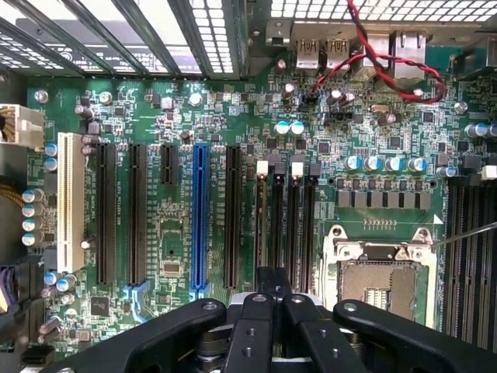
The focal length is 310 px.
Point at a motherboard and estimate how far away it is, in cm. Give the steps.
Position in the image: (182, 186)
Edge pixels: (31, 216), (447, 185)
Size in pixels = sqrt((447 - 31)^2 + (216 - 185)^2) = 417 px
Real size: about 27.0 cm
Distance = focal length * real size / size in pixels = 310 * 27.0 / 417 = 20.1 cm
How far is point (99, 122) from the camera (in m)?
0.198
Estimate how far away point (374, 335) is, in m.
0.094
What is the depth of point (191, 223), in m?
0.197
